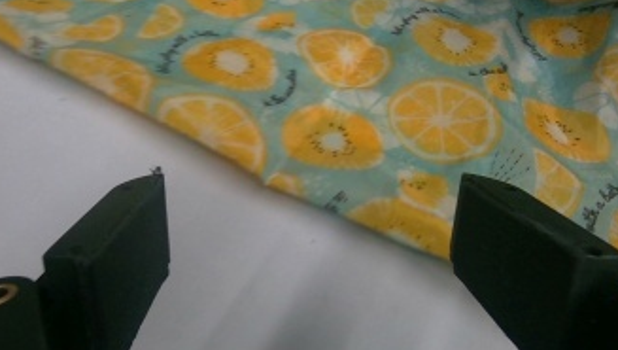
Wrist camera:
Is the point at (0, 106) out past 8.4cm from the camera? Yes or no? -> Yes
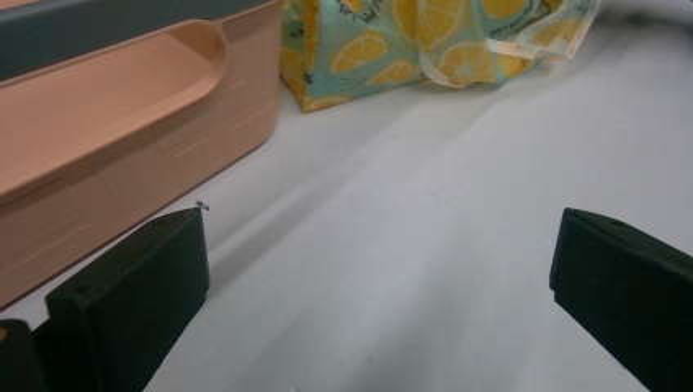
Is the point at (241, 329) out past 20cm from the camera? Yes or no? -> No
